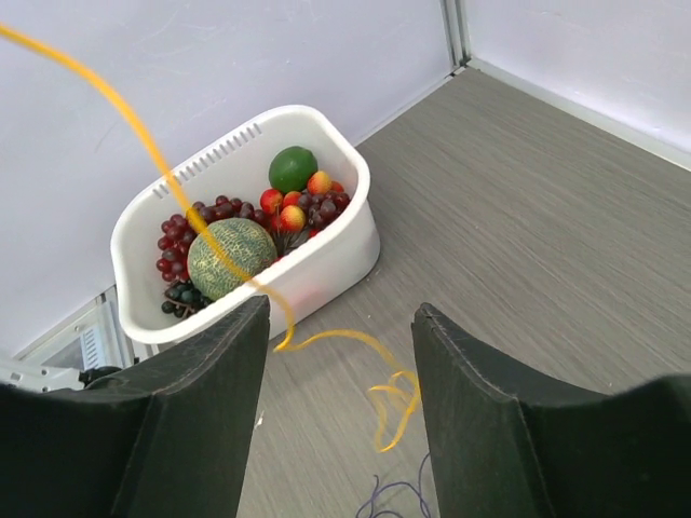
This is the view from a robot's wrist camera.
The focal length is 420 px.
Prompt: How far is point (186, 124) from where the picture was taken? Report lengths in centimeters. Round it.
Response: approx. 64 cm

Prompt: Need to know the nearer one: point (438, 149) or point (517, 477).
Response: point (517, 477)

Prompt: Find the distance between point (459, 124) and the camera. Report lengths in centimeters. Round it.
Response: approx. 68 cm

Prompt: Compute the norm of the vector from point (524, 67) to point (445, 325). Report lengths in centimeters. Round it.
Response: approx. 71 cm

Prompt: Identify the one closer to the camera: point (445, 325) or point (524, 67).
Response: point (445, 325)

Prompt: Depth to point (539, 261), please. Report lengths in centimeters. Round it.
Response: approx. 51 cm

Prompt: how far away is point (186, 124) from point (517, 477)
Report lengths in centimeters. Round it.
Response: approx. 68 cm

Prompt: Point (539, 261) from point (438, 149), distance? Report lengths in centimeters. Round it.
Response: approx. 25 cm

